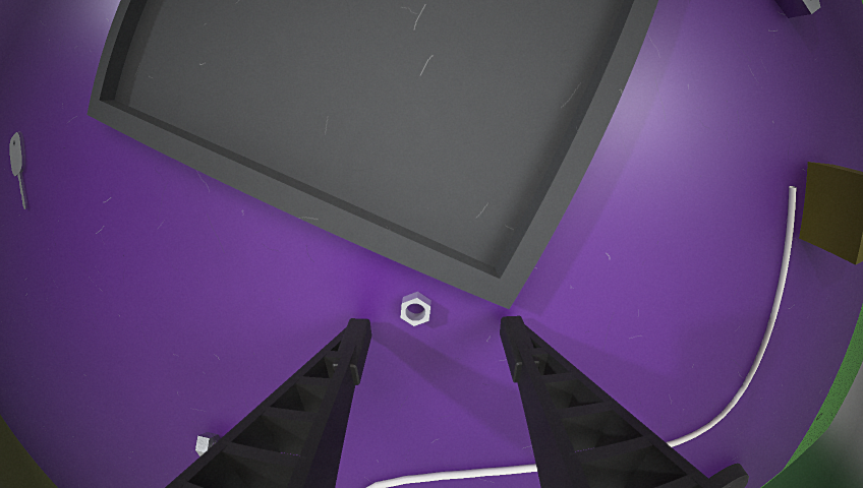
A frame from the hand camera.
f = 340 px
With the gripper as reference, point <596, 201> sits to the right.
The in-plane displacement between the gripper axis and point <632, 251> amounts to 0.073 m to the right and 0.026 m up.
To bring the fingertips to the nut at pixel <415, 316>, the gripper must move 0.007 m to the left, 0.003 m up and 0.003 m forward.
In the photo, point <589, 38> is found to the right of the gripper.
In the gripper's forward direction, the gap from the tips to point <596, 201> measures 0.007 m.
